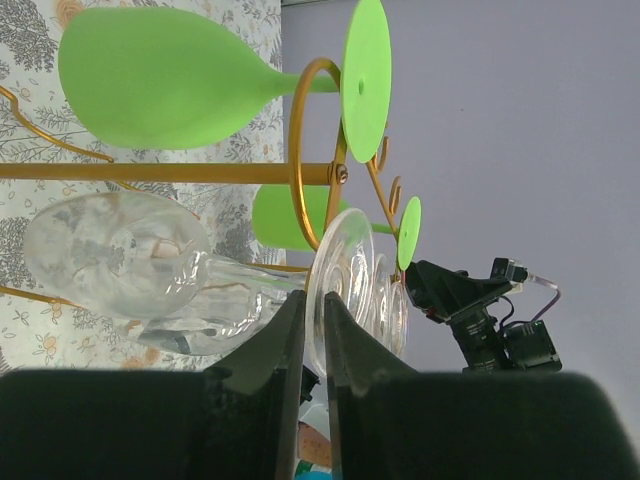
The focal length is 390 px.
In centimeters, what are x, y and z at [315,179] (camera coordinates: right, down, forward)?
(-0.3, -3.0, 17.7)

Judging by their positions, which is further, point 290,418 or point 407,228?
point 407,228

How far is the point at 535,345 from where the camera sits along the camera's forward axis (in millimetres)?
532

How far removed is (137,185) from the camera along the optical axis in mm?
491

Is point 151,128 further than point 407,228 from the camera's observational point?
No

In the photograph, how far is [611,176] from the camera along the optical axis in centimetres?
73.6

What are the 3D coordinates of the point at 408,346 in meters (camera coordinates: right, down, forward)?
(0.215, 0.254, 0.973)

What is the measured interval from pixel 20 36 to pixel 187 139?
0.270 m

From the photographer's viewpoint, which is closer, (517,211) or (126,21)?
(126,21)

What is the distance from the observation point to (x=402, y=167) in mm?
873

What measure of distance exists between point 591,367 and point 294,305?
95.0 centimetres

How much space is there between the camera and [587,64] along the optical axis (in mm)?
711

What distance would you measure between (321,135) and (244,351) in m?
0.882

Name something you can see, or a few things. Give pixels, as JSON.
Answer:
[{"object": "clear wine glass", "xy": [110, 250]}]

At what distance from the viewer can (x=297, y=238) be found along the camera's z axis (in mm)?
425

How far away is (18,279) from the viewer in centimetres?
36.3

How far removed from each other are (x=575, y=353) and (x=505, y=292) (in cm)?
45.0

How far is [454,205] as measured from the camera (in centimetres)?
85.2
